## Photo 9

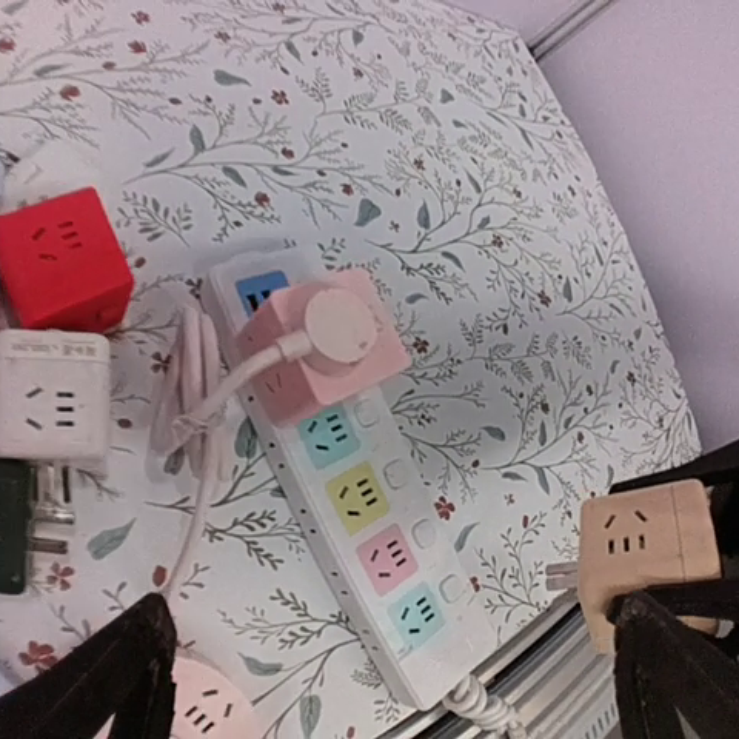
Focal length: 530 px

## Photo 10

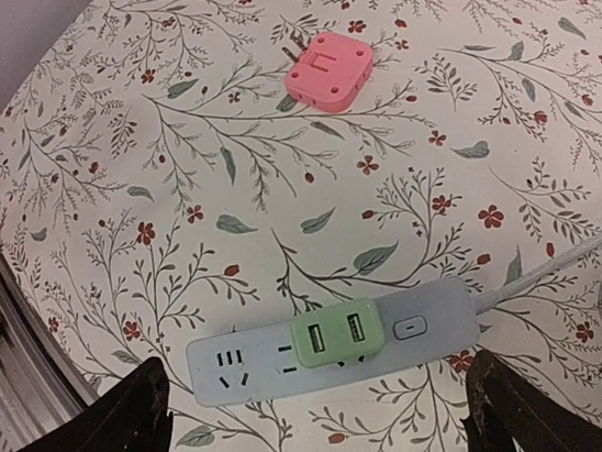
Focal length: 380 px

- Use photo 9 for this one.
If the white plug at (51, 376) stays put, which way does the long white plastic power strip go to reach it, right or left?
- Left.
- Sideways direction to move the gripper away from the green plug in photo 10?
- Left.
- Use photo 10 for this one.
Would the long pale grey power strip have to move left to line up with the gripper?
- Yes.
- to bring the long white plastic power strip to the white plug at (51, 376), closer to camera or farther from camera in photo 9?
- Closer.
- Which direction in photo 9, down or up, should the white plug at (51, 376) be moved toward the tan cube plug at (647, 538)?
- Down.
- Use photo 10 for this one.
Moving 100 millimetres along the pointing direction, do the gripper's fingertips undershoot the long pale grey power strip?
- No.
